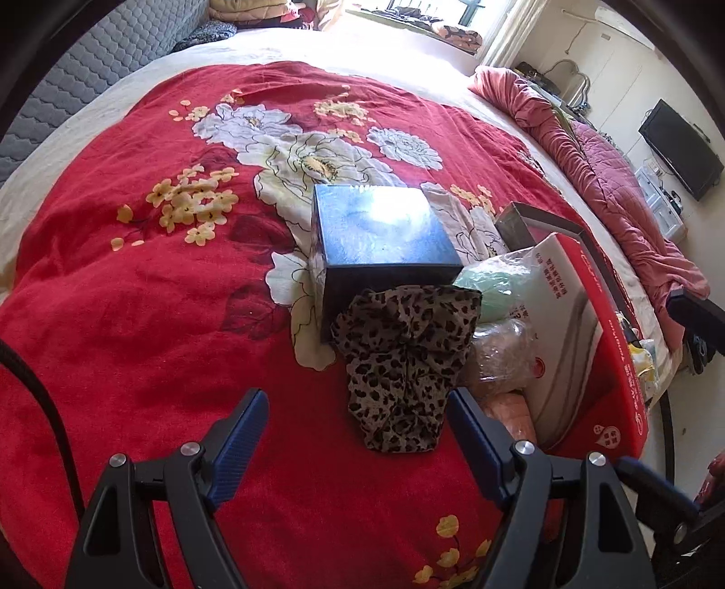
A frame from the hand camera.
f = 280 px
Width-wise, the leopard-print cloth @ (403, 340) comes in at 2.7in.
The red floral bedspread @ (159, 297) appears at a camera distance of 5.7in.
